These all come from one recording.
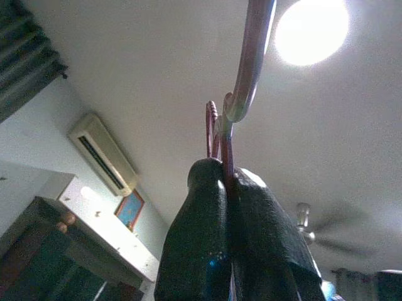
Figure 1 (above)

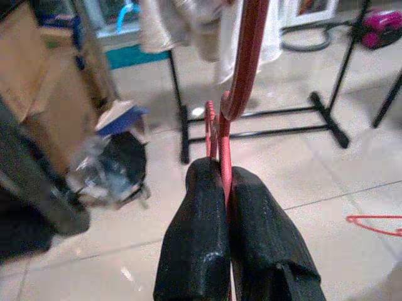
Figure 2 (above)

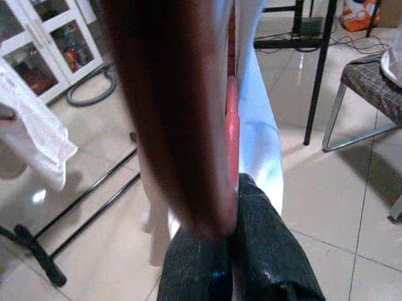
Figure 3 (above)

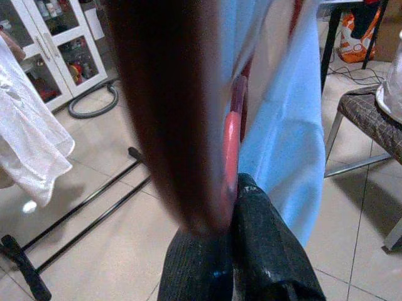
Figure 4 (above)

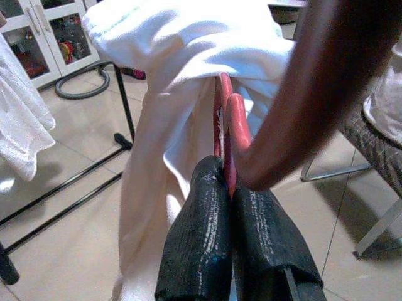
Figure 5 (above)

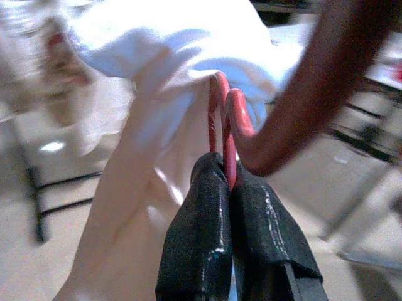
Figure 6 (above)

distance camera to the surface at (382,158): 33.5 inches.
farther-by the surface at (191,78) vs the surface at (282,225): 2.3 inches.
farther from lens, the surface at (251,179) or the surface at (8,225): The surface at (8,225).
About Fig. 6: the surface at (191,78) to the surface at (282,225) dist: 3.3 inches.
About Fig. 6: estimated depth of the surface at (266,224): 2.4 inches.
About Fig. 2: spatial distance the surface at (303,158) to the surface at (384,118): 17.0 inches.
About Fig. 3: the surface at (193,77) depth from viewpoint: 2.4 inches.
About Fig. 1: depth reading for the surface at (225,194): 2.9 inches.
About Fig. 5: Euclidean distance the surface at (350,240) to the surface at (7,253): 47.5 inches.
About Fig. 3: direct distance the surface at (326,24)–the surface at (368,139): 22.2 inches.
